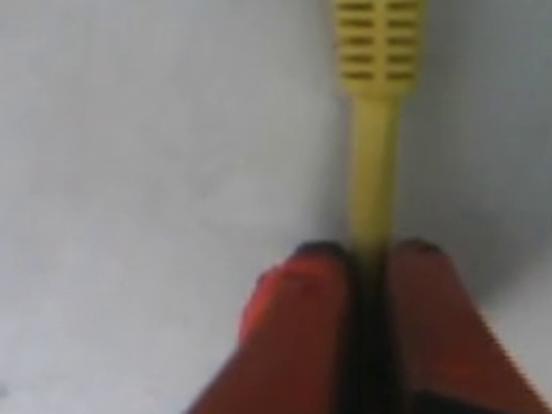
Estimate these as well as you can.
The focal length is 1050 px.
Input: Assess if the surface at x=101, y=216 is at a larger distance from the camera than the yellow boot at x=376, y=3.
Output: Yes
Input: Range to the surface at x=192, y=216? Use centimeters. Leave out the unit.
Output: 14
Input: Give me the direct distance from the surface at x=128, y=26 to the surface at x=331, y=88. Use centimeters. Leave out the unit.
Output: 3
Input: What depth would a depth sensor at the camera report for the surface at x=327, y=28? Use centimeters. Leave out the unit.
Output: 13
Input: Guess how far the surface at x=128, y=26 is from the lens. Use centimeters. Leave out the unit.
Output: 13
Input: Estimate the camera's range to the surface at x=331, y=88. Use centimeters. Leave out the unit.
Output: 13
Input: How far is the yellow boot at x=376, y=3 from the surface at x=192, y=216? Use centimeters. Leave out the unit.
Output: 4
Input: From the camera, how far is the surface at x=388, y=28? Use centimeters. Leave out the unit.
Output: 12
